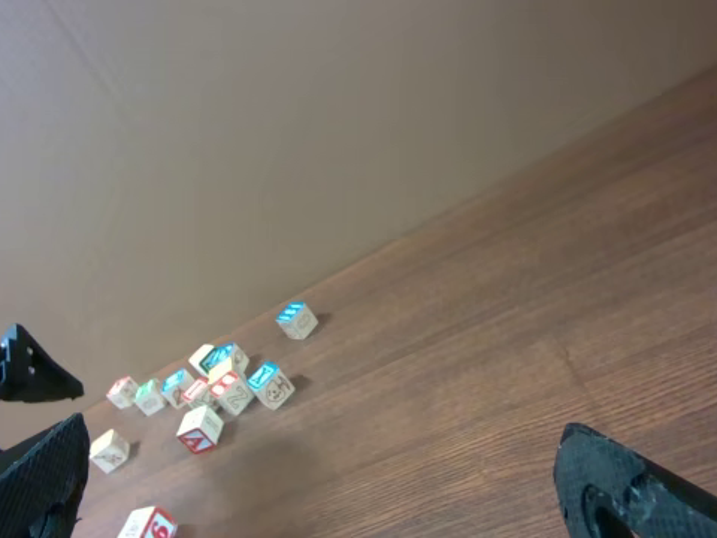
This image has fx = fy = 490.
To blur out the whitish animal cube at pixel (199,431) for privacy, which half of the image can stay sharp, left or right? right
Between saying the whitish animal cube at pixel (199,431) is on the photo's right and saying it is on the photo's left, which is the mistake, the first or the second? the first
